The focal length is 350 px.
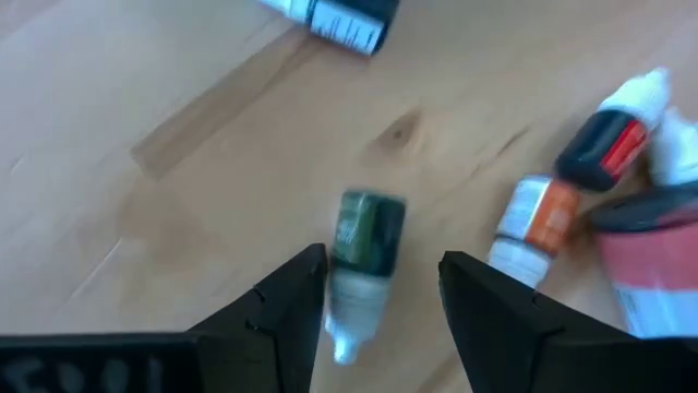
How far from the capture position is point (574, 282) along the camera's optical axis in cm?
12.6

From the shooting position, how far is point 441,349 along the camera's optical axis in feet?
0.385

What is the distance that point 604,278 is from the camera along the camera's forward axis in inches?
5.06

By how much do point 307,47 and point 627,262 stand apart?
119 millimetres

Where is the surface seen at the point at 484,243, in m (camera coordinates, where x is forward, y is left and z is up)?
(0.121, -0.046, -0.015)

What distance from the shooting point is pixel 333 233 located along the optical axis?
0.367ft

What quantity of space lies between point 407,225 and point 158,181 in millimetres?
77

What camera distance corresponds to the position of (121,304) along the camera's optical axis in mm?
101

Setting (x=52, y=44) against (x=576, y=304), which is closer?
(x=52, y=44)

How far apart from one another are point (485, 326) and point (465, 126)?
0.226ft

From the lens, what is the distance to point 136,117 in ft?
0.336

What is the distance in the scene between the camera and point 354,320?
3.91 inches

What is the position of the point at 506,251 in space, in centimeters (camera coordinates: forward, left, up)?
(10.8, -4.7, -1.6)

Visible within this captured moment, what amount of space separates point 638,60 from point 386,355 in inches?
5.65

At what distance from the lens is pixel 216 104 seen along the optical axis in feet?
0.349

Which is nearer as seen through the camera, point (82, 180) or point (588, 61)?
point (82, 180)
